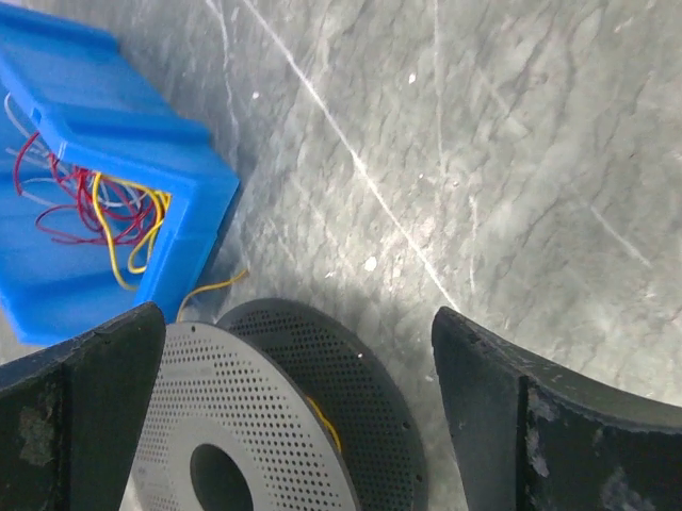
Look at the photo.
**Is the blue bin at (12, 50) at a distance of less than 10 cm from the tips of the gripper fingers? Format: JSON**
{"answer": false}

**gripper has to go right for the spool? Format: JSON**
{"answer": false}

